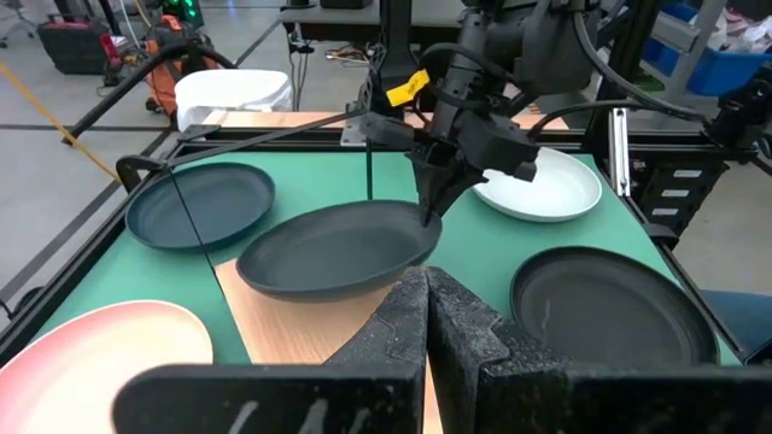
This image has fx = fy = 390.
[request] To end up at the dark plate at (339, 251), should the pink plate at (63, 379) be nudged left or right?
[reply] Right
[request] If the camera-carrying gripper advances 60 cm, do the fingertips travel past the point even with the dark plate at (339, 251)?
[reply] Yes
[request] Say whether the dark plate at (339, 251) appears up or down from the pink plate at (63, 379) in the image.
[reply] Up
